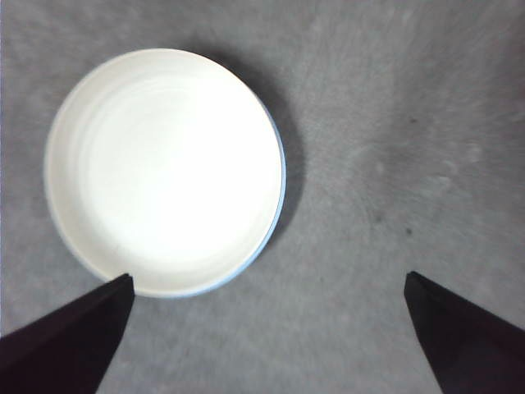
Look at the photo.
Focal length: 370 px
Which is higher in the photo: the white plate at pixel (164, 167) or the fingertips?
The white plate at pixel (164, 167)
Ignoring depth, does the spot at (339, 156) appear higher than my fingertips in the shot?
Yes
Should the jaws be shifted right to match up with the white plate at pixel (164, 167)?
No
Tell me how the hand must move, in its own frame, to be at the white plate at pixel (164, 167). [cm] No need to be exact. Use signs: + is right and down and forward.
[-9, 2, 21]
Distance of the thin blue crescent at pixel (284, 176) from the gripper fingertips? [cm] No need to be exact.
18
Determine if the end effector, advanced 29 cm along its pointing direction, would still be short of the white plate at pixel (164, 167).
No
